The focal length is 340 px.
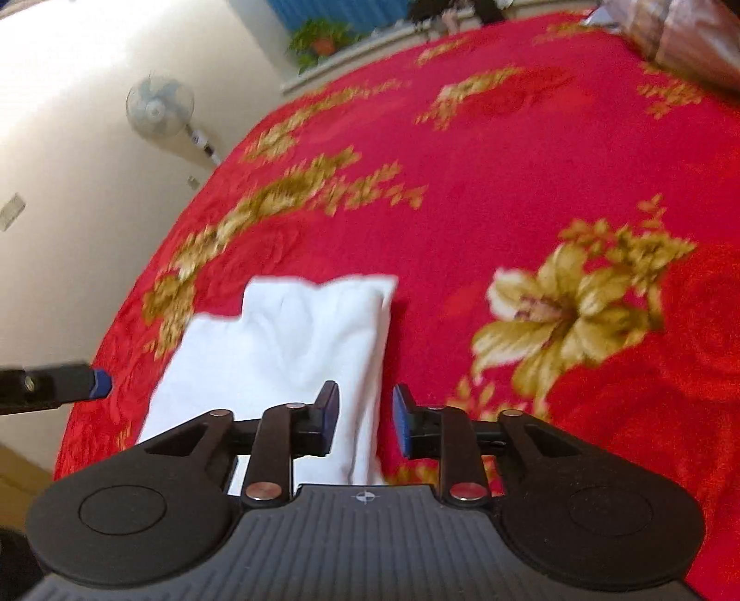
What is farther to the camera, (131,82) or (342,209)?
(131,82)

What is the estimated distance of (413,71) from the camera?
85.6cm

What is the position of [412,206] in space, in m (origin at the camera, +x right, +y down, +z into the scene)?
(0.054, -0.119, 0.390)

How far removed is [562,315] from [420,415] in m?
0.181

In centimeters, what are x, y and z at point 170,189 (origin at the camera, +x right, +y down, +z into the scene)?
(-122.1, -74.4, 182.1)

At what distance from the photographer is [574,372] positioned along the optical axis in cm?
19.6

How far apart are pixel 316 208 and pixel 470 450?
47.9 centimetres

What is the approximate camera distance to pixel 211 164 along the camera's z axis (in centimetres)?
201.2

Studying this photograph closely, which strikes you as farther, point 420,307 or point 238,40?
point 238,40

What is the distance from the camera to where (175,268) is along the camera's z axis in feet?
2.185

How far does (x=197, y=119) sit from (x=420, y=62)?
1.626 meters

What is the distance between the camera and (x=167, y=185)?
5.905 ft

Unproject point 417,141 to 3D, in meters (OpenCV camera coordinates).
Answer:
(0.082, -0.268, 0.506)

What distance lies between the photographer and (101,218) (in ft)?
4.539

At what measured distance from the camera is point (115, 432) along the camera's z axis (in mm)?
393

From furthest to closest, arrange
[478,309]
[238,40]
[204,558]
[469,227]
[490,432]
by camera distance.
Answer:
[238,40] > [469,227] > [478,309] > [490,432] > [204,558]

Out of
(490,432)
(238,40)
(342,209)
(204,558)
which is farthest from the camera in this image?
(238,40)

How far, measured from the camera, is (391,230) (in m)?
0.380

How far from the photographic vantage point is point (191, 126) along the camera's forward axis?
171.7 cm

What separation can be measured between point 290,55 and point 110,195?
1443 mm

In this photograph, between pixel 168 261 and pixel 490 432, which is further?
pixel 168 261

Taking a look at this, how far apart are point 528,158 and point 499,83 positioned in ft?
1.124

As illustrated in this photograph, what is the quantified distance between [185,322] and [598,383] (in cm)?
52.0
